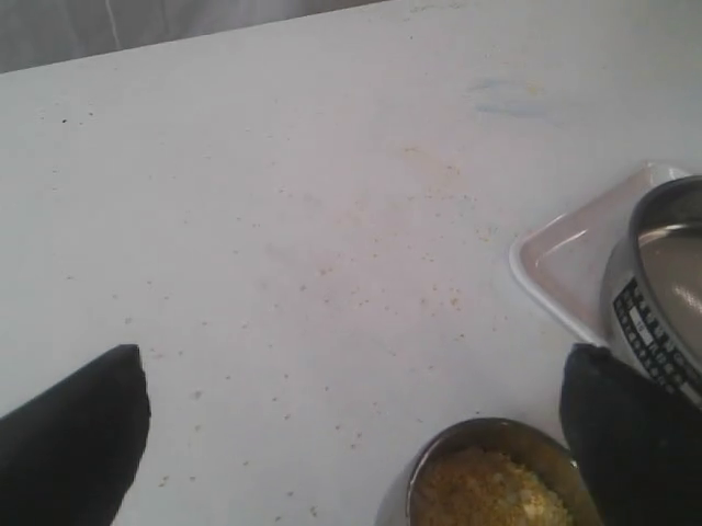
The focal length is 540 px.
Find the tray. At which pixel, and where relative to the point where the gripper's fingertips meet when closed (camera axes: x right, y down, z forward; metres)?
(559,256), offset (0.132, -0.020, 0.224)

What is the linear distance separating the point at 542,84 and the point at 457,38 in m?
0.10

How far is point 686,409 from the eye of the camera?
8.7cm

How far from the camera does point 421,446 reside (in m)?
0.27

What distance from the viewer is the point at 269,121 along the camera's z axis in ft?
1.36

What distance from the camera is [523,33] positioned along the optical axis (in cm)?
53.7

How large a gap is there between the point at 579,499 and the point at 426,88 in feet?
1.17

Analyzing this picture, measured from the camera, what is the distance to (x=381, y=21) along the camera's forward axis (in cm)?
53.7

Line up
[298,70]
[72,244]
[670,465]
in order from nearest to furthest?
[670,465] < [72,244] < [298,70]

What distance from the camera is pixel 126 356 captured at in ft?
0.36

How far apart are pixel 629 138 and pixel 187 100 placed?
0.35 m

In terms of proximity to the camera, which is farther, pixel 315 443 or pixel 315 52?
pixel 315 52

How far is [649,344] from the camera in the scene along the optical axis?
9.92 inches

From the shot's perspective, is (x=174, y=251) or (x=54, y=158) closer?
(x=174, y=251)

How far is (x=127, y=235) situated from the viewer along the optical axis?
1.118ft

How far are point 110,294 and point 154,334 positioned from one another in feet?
0.13

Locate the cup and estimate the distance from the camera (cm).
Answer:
(440, 461), 18.9 cm

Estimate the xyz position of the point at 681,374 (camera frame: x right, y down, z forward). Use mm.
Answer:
(144, 59, 237)

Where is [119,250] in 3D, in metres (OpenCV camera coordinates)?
(-0.141, 0.007, 0.333)
